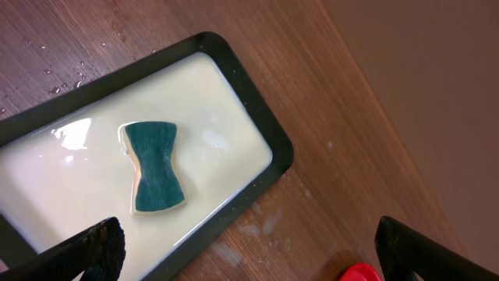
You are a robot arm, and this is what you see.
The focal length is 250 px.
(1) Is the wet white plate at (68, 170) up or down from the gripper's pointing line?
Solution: Down.
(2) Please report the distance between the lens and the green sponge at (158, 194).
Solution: 24.2 centimeters.
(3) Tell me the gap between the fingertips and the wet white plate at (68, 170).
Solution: 22.2 centimeters.
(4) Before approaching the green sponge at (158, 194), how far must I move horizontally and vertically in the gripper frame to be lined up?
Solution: Left 8.7 centimeters; down 8.0 centimeters.
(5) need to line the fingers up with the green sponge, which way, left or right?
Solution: Left.
